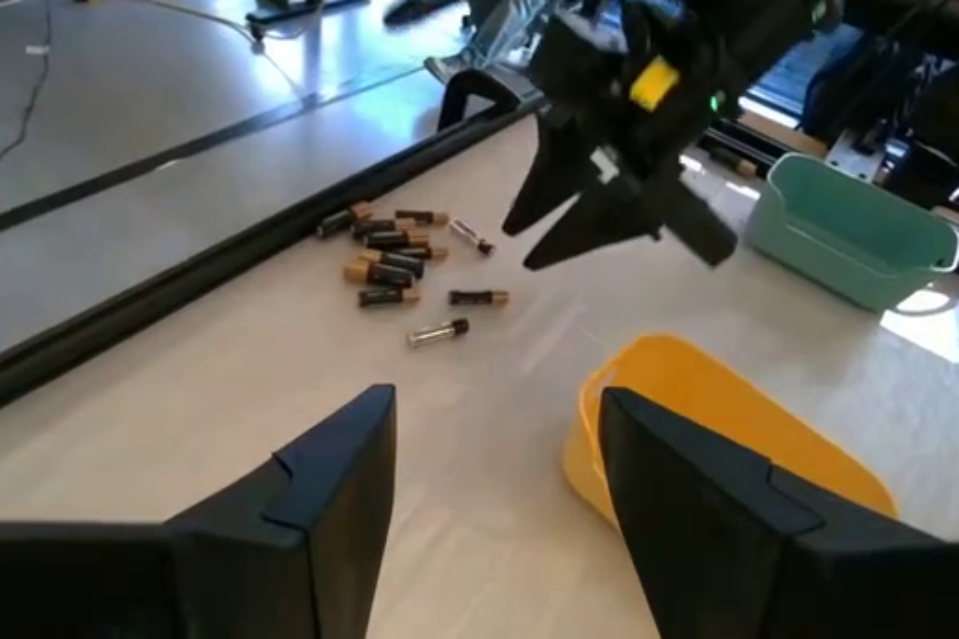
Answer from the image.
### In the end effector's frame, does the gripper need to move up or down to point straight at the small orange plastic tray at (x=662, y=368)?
Move down.

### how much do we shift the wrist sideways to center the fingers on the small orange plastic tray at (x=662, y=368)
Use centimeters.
That's 12.6cm right.

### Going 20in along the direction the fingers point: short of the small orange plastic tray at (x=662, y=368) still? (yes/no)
No

